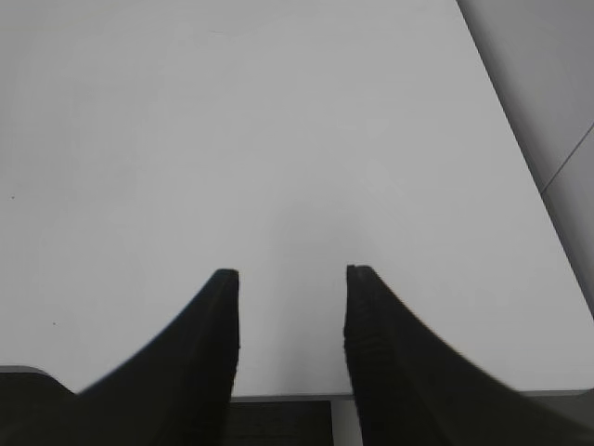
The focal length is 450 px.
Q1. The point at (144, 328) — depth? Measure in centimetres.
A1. 35.5 cm.

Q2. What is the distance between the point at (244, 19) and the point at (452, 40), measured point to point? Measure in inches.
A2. 10.6 in.

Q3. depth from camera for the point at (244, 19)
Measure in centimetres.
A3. 58.8 cm.

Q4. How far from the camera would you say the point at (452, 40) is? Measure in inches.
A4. 23.3 in.

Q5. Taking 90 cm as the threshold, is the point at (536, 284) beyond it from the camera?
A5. No.

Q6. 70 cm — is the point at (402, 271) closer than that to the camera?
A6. Yes.

